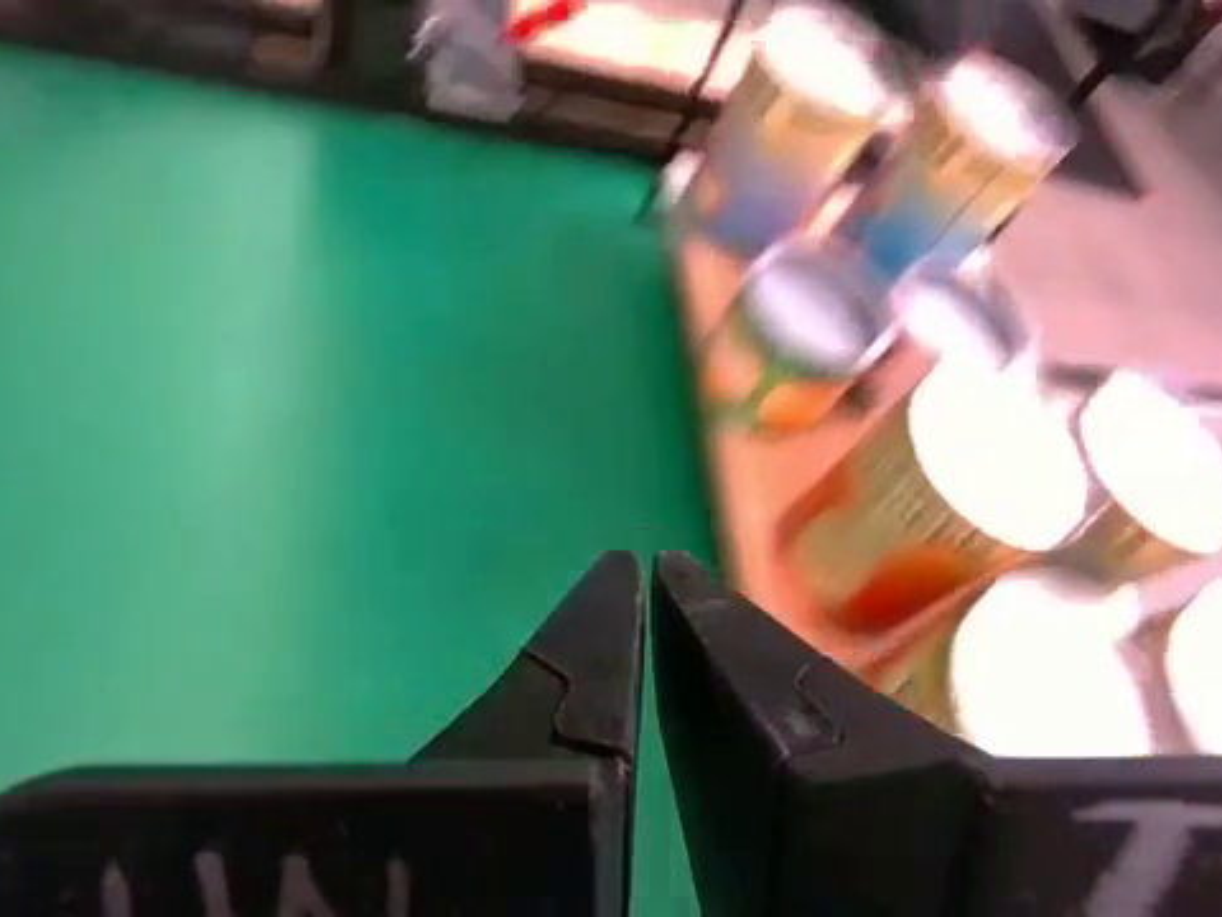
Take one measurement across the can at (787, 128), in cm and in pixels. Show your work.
Physical size ≈ 5.9 cm
Endpoints: (740, 80), (836, 178)
Size in the image = sqrt((836 - 740)^2 + (178 - 80)^2) = 137 px
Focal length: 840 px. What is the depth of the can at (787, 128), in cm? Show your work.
Depth = focal length * physical size / size in the image = 840 * 5.9 / 137 = 36.2 cm
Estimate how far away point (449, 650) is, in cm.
30.8
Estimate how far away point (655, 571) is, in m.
0.099
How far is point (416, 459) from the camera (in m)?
0.346
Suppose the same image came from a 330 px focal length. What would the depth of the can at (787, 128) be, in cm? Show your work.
Depth = focal length * physical size / size in the image = 330 * 5.9 / 137 = 14.2 cm
